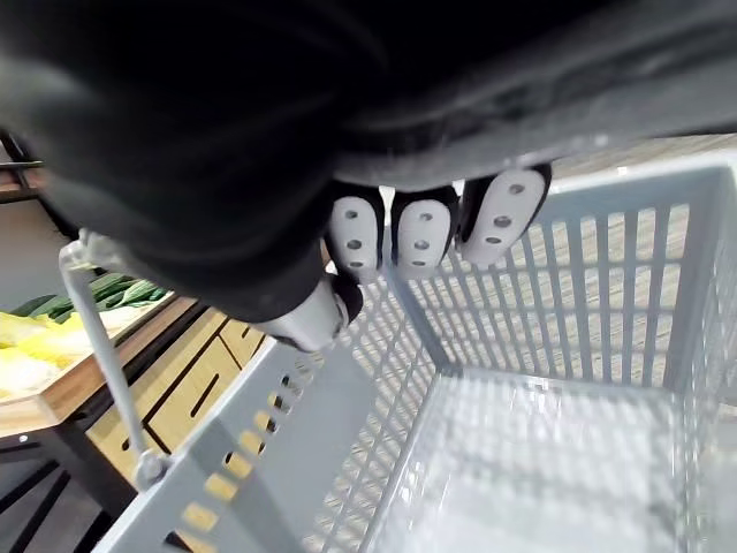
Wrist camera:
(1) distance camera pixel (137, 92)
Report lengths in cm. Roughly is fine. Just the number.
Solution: 4
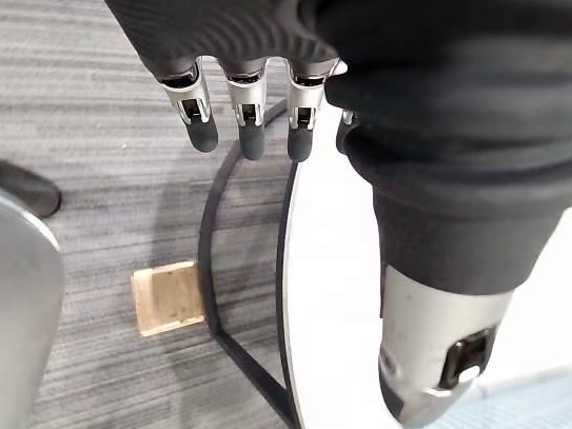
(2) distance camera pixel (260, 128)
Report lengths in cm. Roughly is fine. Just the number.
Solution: 19
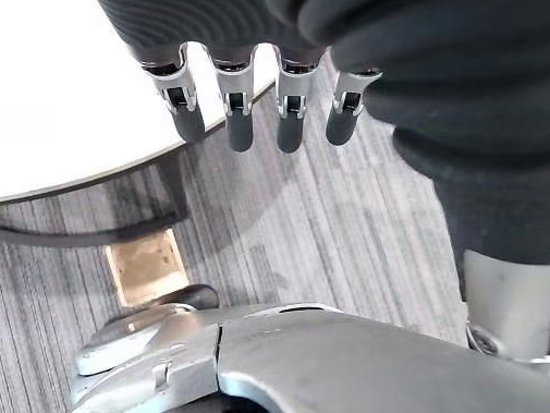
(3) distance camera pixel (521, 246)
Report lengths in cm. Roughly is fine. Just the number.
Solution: 8
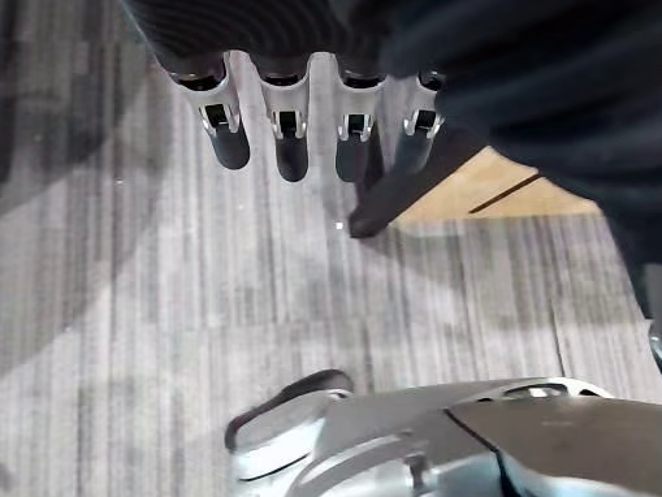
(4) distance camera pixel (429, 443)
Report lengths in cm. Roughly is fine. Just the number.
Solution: 12
